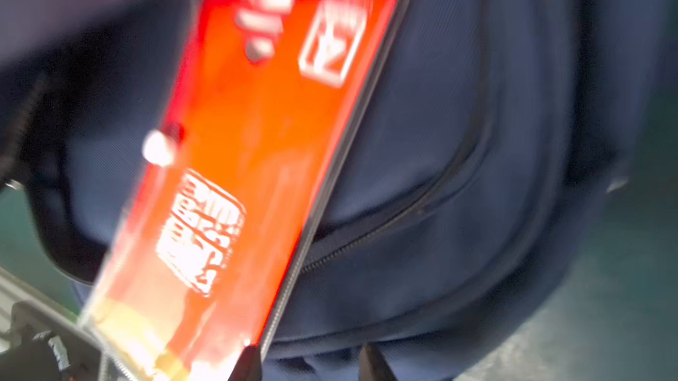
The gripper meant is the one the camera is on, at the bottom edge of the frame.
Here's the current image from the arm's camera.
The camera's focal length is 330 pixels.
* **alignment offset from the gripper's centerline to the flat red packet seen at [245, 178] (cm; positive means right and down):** (-2.0, -3.1)
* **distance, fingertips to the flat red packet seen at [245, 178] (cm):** 6.3
